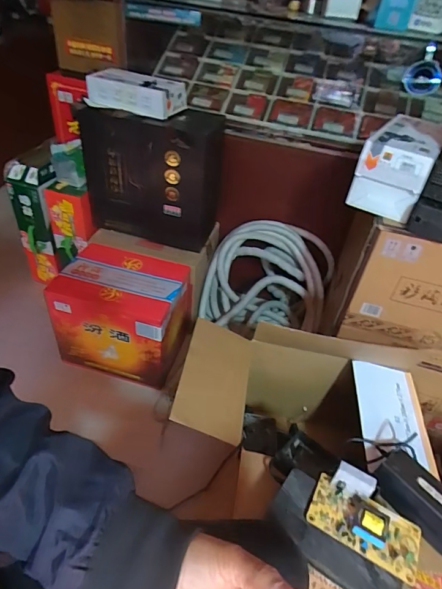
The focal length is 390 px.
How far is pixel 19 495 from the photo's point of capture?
312 mm

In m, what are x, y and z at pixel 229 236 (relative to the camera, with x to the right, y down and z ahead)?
(0.027, -0.173, 1.159)

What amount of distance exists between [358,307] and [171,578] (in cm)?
66.6

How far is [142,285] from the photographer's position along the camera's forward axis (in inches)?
41.03

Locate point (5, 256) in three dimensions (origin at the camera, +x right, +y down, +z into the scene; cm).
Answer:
(-85.8, -15.0, 154.5)

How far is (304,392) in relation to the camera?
40.38 inches

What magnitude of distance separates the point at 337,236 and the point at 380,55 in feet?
1.722

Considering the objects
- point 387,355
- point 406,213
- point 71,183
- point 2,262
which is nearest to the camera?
point 406,213

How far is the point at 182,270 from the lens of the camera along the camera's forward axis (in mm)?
1148

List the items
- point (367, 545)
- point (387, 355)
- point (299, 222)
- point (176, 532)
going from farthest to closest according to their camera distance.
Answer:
1. point (299, 222)
2. point (387, 355)
3. point (367, 545)
4. point (176, 532)

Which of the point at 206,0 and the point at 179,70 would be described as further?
the point at 179,70

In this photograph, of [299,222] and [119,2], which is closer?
[119,2]

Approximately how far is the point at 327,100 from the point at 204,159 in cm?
45.6

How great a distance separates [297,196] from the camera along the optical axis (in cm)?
123.4

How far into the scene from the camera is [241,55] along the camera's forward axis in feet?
3.663

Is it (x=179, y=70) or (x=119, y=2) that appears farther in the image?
(x=179, y=70)

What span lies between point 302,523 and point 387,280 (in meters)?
0.480

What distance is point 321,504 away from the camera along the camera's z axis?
57.0 centimetres

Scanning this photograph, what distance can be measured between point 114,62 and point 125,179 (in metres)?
0.318

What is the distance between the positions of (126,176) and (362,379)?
31.86 inches

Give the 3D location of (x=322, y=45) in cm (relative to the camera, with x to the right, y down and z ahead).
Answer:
(29.6, -72.5, 112.6)

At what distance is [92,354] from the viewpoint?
111.1 centimetres

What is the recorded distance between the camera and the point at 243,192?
1.287 meters
